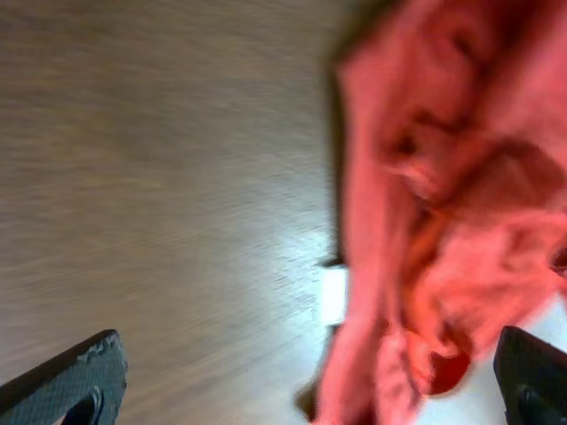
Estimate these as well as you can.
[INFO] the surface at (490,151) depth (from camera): 0.184 metres
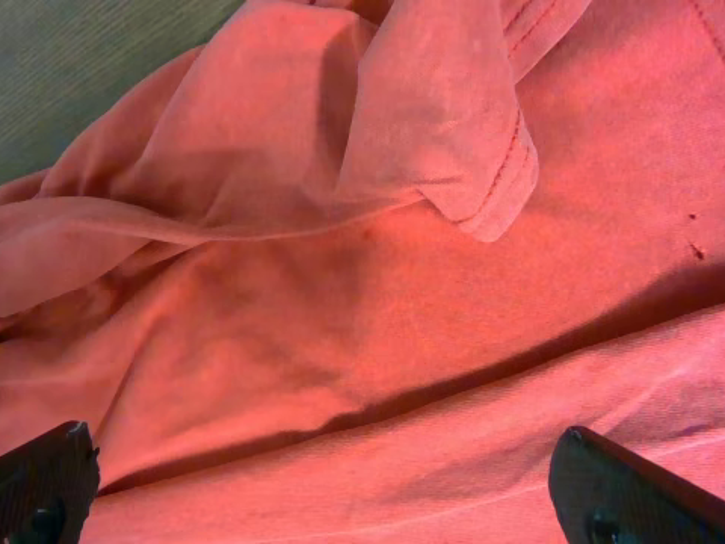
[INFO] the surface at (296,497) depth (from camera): 0.200 metres
